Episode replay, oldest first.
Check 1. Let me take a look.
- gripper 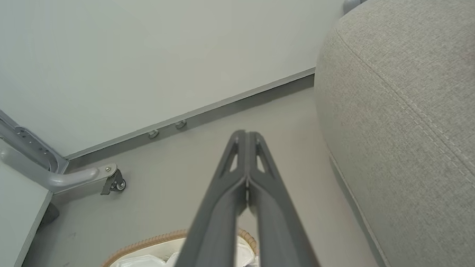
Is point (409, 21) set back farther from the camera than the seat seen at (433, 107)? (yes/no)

yes

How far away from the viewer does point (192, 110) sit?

75.9 cm

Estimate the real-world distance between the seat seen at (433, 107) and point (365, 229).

33.0 cm

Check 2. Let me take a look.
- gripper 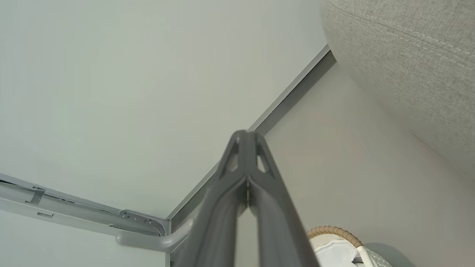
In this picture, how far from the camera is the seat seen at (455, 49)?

17.3 cm

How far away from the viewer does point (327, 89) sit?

70.4 cm

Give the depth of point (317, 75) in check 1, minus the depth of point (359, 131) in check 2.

-18.2 cm

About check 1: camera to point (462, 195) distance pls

17.7 cm

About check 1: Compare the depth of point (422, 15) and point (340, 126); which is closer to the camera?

point (422, 15)

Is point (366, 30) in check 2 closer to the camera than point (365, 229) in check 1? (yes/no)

yes

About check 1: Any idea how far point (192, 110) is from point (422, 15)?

59.7 cm

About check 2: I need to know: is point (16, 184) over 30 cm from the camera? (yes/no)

yes

